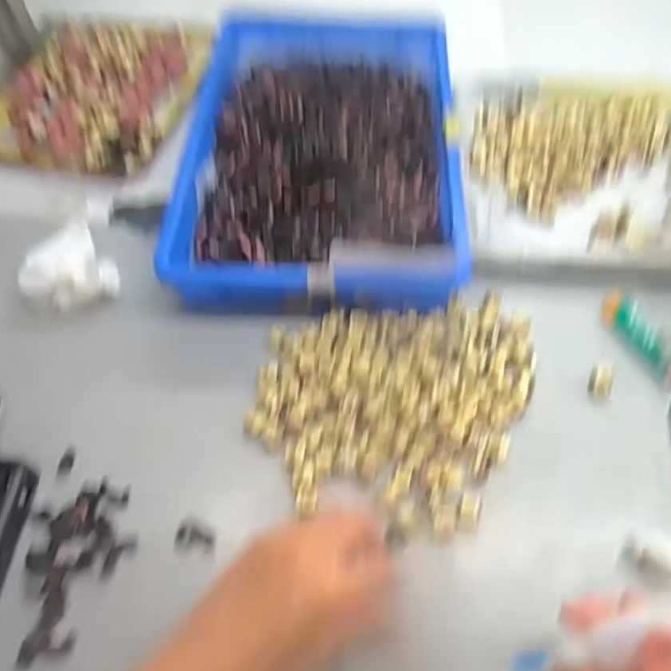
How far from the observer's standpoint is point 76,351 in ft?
1.56

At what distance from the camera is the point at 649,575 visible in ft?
1.25

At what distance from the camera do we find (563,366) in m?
0.46

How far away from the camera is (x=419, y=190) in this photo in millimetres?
515

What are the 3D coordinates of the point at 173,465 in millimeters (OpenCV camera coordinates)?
(-117, 94, 433)

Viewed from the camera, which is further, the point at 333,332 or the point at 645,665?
the point at 333,332

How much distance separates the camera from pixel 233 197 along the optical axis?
1.692 ft

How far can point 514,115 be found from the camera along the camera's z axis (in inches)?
23.38

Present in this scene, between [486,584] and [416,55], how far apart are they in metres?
0.52

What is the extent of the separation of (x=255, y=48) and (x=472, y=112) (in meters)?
0.25

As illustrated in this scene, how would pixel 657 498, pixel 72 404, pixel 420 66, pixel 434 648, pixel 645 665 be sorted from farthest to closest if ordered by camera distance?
pixel 420 66
pixel 72 404
pixel 657 498
pixel 434 648
pixel 645 665

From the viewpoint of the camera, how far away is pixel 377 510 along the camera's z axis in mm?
404

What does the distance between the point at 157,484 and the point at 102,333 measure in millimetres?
139

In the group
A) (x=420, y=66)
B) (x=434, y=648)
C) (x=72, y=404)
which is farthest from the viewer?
(x=420, y=66)

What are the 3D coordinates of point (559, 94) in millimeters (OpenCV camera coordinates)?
(246, -265, 603)

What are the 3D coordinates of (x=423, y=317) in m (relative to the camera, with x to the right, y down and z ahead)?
(0.073, -0.016, 0.473)

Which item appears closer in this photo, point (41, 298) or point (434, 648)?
point (434, 648)

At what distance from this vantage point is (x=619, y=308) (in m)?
0.48

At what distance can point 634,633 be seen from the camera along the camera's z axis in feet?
0.98

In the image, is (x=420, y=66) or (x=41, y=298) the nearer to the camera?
(x=41, y=298)

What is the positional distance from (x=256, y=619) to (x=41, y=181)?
470 millimetres

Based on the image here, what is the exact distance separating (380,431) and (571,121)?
0.41 metres

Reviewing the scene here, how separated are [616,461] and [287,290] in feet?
0.93
